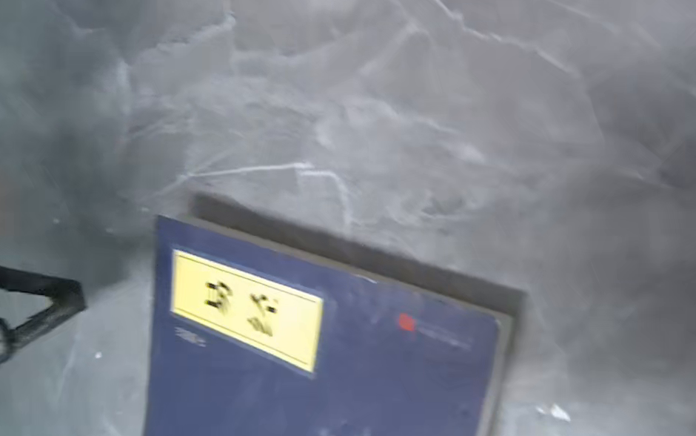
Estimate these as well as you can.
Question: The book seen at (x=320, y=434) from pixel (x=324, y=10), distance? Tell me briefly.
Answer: Roughly 17.7 cm.

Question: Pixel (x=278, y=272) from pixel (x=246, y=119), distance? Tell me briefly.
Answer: Roughly 8.5 cm.

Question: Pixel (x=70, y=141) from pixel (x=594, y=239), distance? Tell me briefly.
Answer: Roughly 35.6 cm.

